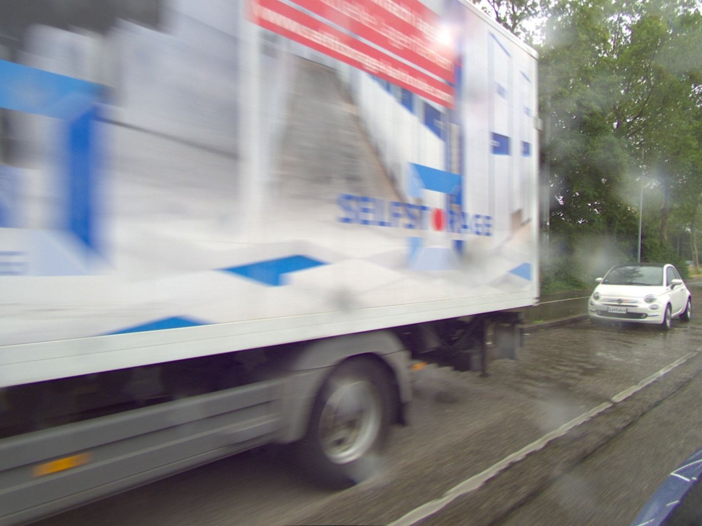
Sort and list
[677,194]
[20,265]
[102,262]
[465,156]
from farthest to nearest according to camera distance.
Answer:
[677,194], [465,156], [102,262], [20,265]

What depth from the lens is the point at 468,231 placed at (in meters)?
3.82

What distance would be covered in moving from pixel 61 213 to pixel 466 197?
10.0 ft

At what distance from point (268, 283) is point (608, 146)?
2040 centimetres

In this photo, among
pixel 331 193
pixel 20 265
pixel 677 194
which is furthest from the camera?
pixel 677 194

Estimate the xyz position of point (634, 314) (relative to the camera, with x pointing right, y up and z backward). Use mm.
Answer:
(6499, -1122, -10261)

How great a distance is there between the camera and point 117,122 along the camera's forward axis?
185 centimetres

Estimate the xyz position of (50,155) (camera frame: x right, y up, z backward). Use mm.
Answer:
(-1191, 410, -1677)

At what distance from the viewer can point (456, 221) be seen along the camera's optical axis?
3.72 meters

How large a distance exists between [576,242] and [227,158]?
23001 mm

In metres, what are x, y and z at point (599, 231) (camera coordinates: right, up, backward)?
(15.08, 1.85, -27.05)

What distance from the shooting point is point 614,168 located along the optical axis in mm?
18670

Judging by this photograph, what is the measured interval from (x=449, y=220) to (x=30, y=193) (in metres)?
2.88

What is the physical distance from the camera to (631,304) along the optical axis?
1028cm

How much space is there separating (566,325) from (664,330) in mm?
1924

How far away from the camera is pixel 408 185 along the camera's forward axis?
329 cm

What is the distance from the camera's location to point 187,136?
208cm

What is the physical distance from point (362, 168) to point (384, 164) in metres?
0.22

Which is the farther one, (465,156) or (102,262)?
(465,156)

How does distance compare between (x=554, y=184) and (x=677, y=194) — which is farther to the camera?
(x=677, y=194)

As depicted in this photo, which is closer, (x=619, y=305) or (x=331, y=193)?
(x=331, y=193)

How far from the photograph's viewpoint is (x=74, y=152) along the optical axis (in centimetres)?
174

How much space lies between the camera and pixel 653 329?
10.1 m
